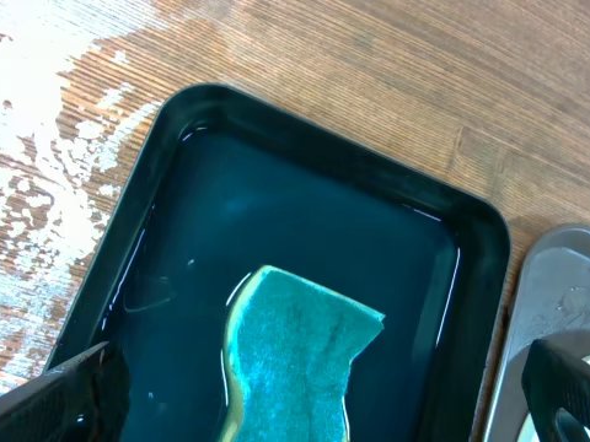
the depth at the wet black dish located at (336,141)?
About 19.3cm.

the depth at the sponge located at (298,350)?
About 18.2cm.

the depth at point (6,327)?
About 19.0cm.

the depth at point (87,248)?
About 20.1cm.

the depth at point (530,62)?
About 27.8cm.

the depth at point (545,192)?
About 26.6cm.

